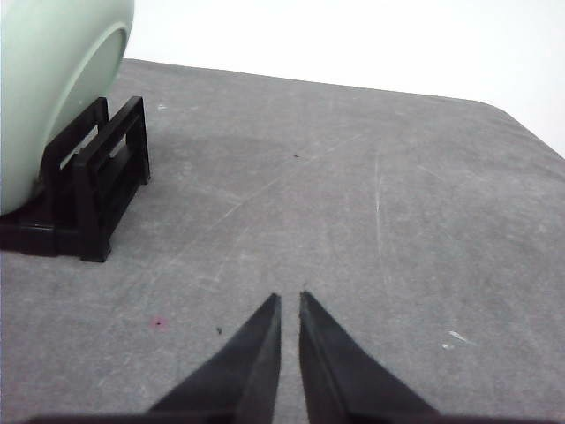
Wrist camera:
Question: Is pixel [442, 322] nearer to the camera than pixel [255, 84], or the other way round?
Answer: Comparing pixel [255, 84] with pixel [442, 322], the nearer to the camera is pixel [442, 322].

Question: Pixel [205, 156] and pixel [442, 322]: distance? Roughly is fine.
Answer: The Euclidean distance from pixel [205, 156] to pixel [442, 322] measures 28 centimetres.

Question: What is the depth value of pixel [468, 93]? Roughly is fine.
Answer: From where the picture was taken, pixel [468, 93] is about 71 centimetres away.

